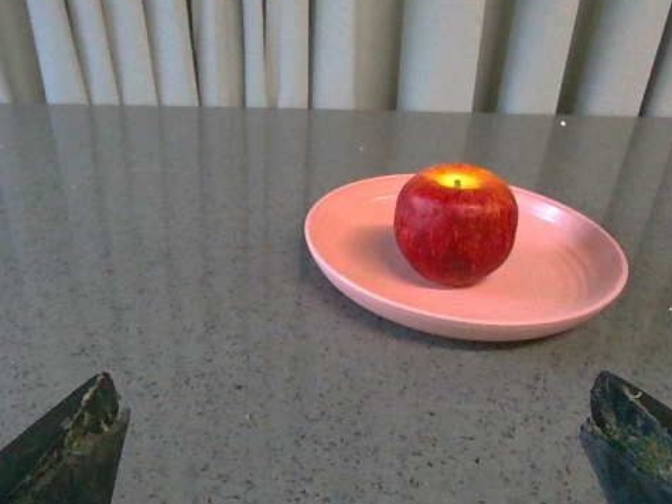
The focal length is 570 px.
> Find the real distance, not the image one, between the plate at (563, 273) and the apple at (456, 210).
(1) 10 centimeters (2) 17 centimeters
(1) 10 centimeters
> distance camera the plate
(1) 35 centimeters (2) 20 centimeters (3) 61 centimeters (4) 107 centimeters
(1) 35 centimeters
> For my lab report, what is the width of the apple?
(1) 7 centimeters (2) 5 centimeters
(1) 7 centimeters
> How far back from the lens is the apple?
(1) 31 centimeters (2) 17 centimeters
(1) 31 centimeters
